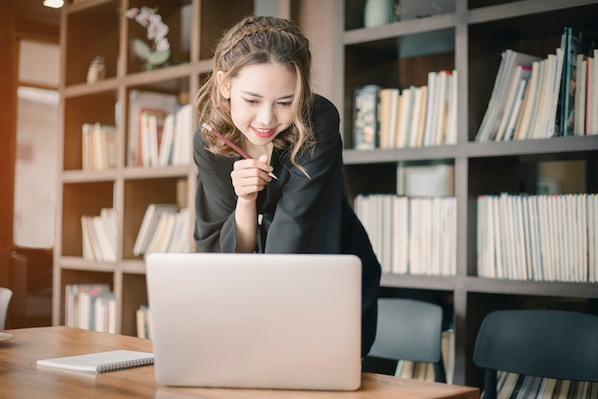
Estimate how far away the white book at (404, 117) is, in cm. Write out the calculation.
Edge pixels: (407, 88), (399, 147)
Actual size ~ 22.5 cm
Size in pixels = sqrt((407 - 399)**2 + (147 - 88)**2) = 60 px
Focal length ~ 730 px
Distance = focal length * actual size / size in pixels = 730 * 22.5 / 60 = 273.8 cm
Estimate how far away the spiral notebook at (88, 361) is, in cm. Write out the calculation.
Edge pixels: (48, 367), (153, 353)
Actual size ~ 20.0 cm
Size in pixels = sqrt((153 - 48)**2 + (367 - 353)**2) = 106 px
Distance = focal length * actual size / size in pixels = 730 * 20.0 / 106 = 137.7 cm
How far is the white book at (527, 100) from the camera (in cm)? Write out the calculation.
Edge pixels: (536, 61), (518, 139)
Actual size ~ 26.8 cm
Size in pixels = sqrt((536 - 518)**2 + (139 - 61)**2) = 80 px
Distance = focal length * actual size / size in pixels = 730 * 26.8 / 80 = 244.6 cm
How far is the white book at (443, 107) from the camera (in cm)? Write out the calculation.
Edge pixels: (445, 70), (438, 144)
Actual size ~ 27.1 cm
Size in pixels = sqrt((445 - 438)**2 + (144 - 70)**2) = 74 px
Distance = focal length * actual size / size in pixels = 730 * 27.1 / 74 = 267.3 cm
